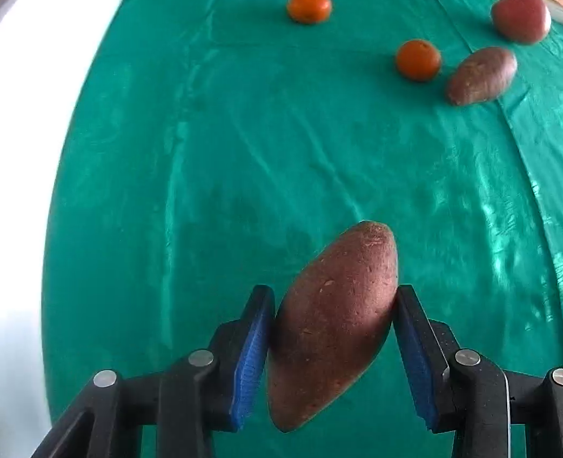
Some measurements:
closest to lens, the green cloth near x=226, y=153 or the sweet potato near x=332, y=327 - the sweet potato
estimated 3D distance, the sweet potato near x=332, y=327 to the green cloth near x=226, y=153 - 12.6 cm
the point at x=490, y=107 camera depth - 21.9 cm
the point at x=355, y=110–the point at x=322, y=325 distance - 15.6 cm
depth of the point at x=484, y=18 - 27.8 cm
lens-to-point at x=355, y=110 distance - 20.5 cm
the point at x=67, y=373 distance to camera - 13.9 cm
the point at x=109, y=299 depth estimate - 15.5 cm
